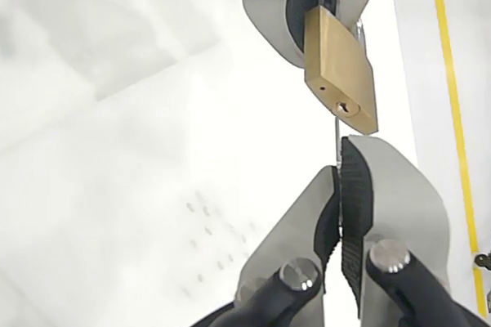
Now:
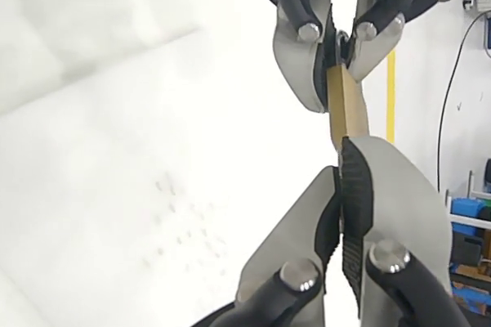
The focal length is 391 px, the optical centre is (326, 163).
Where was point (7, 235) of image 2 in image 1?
[36, 264]
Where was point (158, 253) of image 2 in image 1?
[200, 280]
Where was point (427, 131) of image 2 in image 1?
out of view
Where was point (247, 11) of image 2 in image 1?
hidden
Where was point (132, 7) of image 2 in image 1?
[147, 27]
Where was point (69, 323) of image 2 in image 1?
out of view
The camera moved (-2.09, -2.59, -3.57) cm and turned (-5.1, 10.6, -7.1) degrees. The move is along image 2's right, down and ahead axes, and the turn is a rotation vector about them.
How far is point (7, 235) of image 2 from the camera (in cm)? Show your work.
Same point in image 1: (36, 264)
Lens distortion: too large to triangulate
Depth by eye ≈ 22.2 cm
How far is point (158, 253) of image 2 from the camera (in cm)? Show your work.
Same point in image 1: (200, 280)
Lens distortion: small
Corrected for the turn = (200, 280) rotated by (5.1, -10.6, 7.1) degrees = (105, 229)
Disparity in x = 105 − 158 = -53 px
Pixels from centre = 105 − 326 = -221 px
Depth = (focal length × move right − pixels from centre × move ahead) ÷ disparity = (391 × (-2.09) − (-221) × (-3.57)) ÷ (-53) = (-817.19 − 788.97) ÷ (-53) = -1606.16 ÷ (-53) = 30.3 cm
